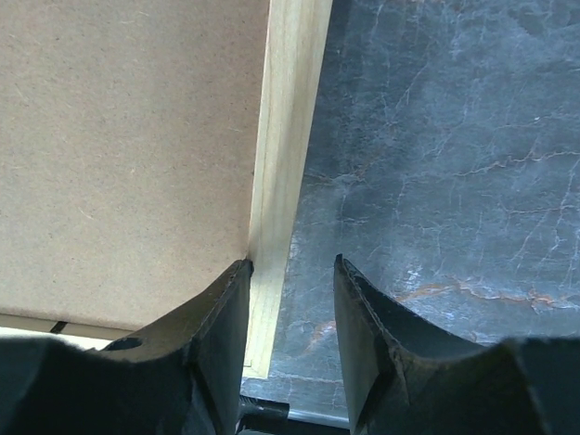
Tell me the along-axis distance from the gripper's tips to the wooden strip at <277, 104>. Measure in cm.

2.1 centimetres.

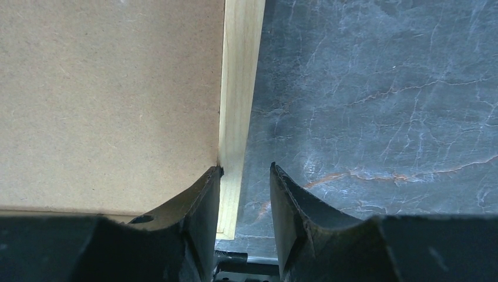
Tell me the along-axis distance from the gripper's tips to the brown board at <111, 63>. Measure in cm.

2.1 centimetres.

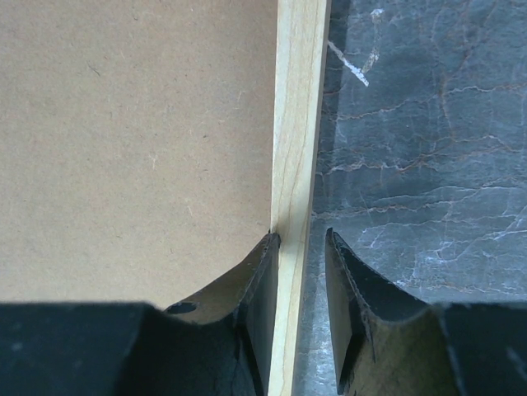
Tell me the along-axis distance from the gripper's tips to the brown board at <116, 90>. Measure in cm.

4.0 centimetres.

